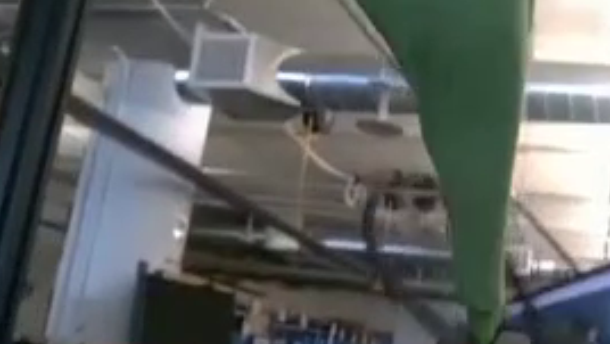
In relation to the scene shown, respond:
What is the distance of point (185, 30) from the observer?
408.3cm

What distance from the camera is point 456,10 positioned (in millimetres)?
101

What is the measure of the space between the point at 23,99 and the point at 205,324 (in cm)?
365.2

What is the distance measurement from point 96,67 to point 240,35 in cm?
90.3

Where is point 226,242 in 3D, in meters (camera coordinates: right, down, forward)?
(-0.493, 0.474, 4.941)

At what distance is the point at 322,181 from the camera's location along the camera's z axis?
16.312 ft

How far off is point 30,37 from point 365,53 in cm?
339.7

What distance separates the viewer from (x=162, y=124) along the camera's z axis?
417.8 centimetres

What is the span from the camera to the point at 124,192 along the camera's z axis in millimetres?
4284

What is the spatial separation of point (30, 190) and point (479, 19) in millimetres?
418

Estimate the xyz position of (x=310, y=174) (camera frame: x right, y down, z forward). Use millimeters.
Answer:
(61, 24, 4980)

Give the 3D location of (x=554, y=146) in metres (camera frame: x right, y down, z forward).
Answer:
(1.386, -0.141, 3.947)

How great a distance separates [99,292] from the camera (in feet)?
13.402

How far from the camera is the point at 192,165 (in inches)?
168.33

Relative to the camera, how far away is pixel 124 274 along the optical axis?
417.6 cm

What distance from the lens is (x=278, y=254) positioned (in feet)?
16.129
